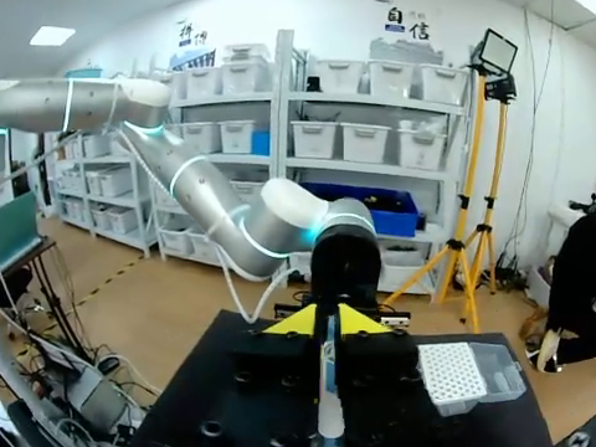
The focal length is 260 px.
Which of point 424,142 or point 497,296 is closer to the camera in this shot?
point 424,142

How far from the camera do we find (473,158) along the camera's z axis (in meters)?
1.202

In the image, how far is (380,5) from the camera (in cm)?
148.7

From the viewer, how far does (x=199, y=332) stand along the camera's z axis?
1.454 metres

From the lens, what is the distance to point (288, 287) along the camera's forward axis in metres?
1.896

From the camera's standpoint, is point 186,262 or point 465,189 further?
point 186,262

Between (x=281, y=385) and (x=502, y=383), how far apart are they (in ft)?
1.588

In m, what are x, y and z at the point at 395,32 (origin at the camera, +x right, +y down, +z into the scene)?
(0.719, -1.497, 1.548)

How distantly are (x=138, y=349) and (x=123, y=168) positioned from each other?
1952mm

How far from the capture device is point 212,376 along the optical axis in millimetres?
408

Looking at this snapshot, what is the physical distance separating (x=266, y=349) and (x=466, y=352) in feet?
1.480

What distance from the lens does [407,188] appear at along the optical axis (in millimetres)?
1965

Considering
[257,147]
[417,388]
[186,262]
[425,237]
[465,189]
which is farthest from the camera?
[186,262]

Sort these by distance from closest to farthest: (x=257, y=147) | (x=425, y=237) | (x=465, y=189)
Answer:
(x=465, y=189)
(x=425, y=237)
(x=257, y=147)

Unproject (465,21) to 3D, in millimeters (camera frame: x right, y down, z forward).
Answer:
(1305, -1657, 1324)

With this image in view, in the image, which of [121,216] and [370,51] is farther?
[121,216]

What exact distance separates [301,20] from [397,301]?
7.772 feet

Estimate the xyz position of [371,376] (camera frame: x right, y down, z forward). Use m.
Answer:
(0.022, 0.050, 0.072)

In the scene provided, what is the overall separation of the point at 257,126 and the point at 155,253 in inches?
63.47

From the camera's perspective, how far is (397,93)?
1337 millimetres

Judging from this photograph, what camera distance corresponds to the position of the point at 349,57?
5.648 feet

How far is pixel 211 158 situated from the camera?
1.754 meters

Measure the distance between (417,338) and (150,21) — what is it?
359.8 centimetres
